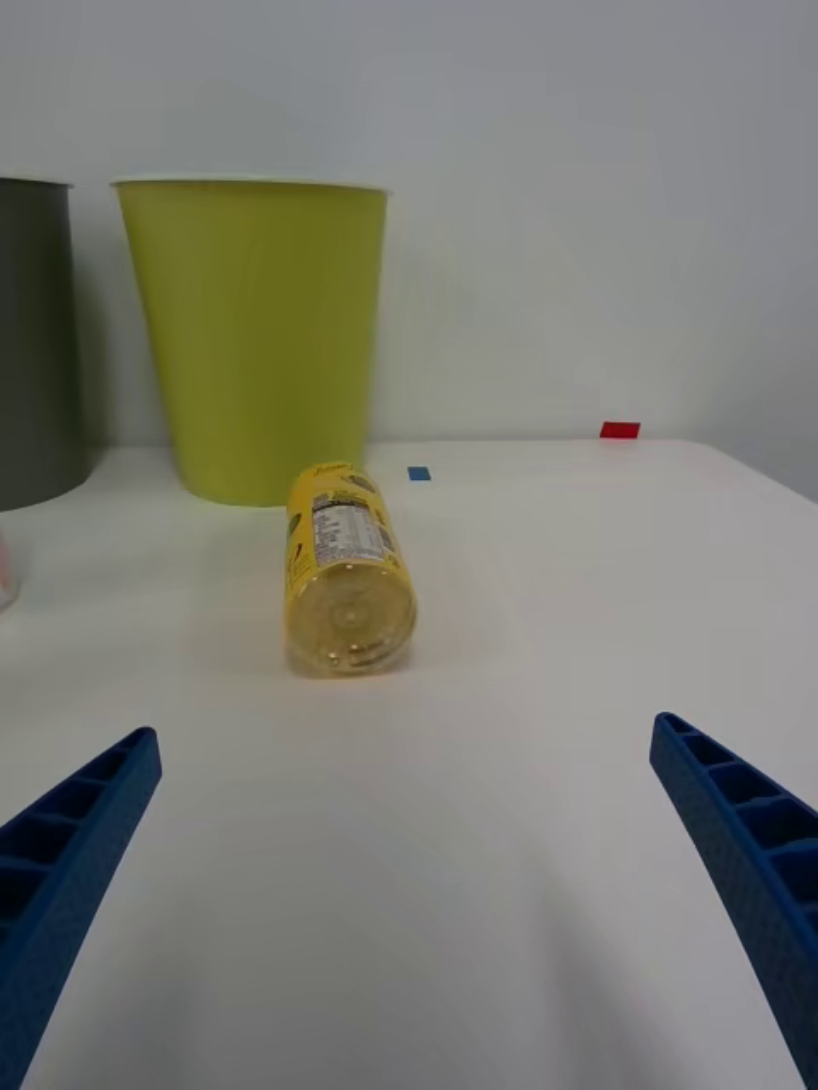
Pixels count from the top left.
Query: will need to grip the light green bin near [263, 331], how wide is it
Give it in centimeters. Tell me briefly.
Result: The breadth of the light green bin near [263, 331] is about 16.8 centimeters.
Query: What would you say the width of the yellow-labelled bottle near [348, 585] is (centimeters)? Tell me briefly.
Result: The width across the yellow-labelled bottle near [348, 585] works out to 5.8 centimeters.
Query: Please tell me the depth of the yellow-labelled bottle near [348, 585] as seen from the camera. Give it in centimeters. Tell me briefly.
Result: Looking through the camera, the yellow-labelled bottle near [348, 585] is about 30.7 centimeters away.
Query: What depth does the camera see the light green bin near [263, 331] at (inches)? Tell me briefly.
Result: In camera coordinates, the light green bin near [263, 331] has a depth of 18.4 inches.
